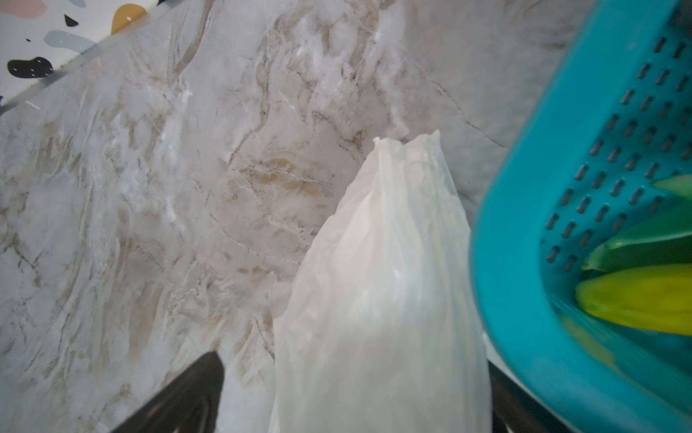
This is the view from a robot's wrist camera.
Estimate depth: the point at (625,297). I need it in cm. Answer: 11.2
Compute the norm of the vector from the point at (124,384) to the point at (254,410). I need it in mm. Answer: 130
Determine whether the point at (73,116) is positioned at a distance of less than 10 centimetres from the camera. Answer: No
